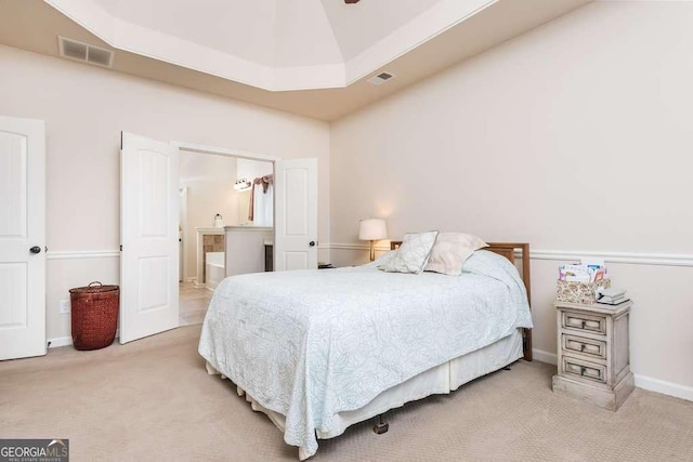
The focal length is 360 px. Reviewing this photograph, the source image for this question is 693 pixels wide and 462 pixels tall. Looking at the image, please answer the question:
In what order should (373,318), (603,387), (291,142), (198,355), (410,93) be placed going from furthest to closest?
1. (291,142)
2. (410,93)
3. (198,355)
4. (603,387)
5. (373,318)

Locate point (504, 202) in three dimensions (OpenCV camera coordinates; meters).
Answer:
(1.39, -0.25, 3.14)

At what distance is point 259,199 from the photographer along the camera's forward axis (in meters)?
6.99

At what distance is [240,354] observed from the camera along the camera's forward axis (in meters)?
2.08

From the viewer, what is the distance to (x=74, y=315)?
3.18 meters

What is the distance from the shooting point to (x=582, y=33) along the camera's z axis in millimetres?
2646

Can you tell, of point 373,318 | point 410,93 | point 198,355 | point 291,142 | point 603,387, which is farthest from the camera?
point 291,142

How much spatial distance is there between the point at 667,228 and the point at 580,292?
685mm

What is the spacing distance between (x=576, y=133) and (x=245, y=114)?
363 centimetres

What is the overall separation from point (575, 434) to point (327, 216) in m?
4.02

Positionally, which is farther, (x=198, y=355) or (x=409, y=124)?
(x=409, y=124)

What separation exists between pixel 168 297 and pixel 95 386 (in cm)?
150

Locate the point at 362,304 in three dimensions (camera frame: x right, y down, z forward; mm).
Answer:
(78, 367, 1778)

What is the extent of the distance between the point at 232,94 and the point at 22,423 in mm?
3589

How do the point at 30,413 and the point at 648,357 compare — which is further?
the point at 648,357

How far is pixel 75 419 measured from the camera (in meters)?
1.93

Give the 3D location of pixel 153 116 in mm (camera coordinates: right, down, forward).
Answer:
(-2094, -1244, 3863)

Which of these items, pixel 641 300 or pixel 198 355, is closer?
pixel 641 300

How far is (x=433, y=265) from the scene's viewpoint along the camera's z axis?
2779 millimetres

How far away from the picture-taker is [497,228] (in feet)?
10.4

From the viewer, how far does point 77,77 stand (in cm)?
345

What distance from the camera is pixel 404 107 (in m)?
4.10

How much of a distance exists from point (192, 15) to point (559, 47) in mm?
3269
